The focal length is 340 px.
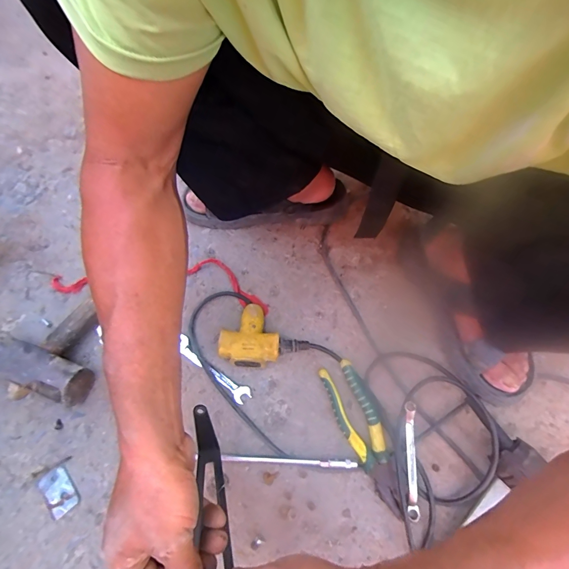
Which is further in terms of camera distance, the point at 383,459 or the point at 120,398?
the point at 383,459

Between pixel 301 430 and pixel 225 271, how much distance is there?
10.36 inches

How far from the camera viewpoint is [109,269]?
0.907ft

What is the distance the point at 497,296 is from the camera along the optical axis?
1.469ft

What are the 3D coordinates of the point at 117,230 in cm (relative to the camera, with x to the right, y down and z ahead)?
(-13.4, -4.3, 27.4)

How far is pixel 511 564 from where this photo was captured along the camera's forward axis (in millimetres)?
204

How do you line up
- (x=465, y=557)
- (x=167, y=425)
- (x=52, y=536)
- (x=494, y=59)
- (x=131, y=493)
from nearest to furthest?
(x=494, y=59) < (x=465, y=557) < (x=131, y=493) < (x=167, y=425) < (x=52, y=536)

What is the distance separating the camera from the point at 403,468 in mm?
437

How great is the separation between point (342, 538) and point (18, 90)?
3.417 ft

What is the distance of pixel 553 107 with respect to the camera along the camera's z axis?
17.8cm

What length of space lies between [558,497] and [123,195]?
37.4 centimetres

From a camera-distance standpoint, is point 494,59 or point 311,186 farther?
point 311,186

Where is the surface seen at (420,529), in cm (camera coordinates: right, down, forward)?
(16.7, 30.1, 41.9)

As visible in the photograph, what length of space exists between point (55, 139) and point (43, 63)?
0.883 ft

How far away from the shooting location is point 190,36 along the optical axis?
217mm

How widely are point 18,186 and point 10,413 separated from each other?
42.5 centimetres

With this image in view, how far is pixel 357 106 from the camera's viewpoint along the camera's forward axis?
0.247 meters

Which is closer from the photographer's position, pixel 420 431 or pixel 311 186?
pixel 420 431

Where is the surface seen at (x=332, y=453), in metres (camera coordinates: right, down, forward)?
(0.063, 0.223, 0.450)

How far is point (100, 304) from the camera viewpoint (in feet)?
0.915

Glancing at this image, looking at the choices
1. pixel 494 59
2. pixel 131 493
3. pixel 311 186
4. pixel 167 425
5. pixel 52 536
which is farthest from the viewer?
pixel 311 186

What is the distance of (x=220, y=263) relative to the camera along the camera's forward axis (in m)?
0.560

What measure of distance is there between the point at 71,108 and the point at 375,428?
2.816 ft
